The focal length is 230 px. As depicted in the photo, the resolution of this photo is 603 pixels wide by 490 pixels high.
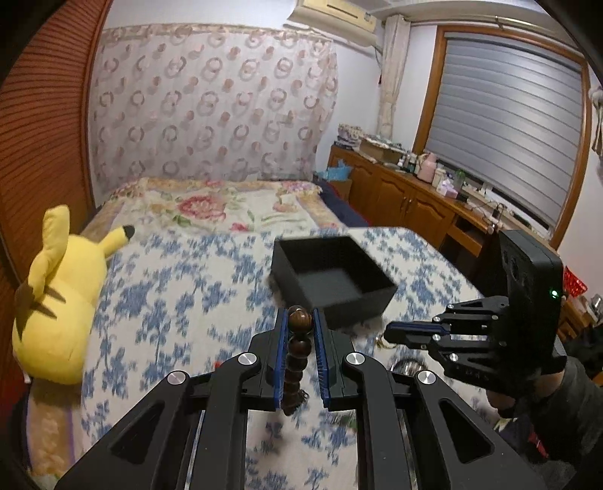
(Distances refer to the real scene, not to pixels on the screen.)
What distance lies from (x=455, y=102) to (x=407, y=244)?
188.2cm

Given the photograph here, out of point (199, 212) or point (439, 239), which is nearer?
point (199, 212)

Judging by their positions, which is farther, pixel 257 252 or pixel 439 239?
pixel 439 239

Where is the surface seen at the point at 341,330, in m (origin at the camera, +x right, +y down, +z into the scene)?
(0.050, 0.093, 0.281)

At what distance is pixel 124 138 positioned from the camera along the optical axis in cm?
136.7

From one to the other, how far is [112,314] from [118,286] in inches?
2.09

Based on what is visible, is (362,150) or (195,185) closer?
(195,185)

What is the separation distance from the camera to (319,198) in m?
1.425

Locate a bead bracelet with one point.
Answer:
[298,354]

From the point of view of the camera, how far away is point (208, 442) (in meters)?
0.038

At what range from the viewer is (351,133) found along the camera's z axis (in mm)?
2074

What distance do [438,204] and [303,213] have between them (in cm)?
90.6

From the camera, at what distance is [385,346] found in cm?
26.9

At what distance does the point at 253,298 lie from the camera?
0.300 meters

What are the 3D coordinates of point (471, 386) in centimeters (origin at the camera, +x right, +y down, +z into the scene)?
(23.8, 18.2, 22.0)

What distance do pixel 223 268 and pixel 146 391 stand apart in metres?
0.211

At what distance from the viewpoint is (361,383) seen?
0.065 m

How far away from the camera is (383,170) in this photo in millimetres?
1702
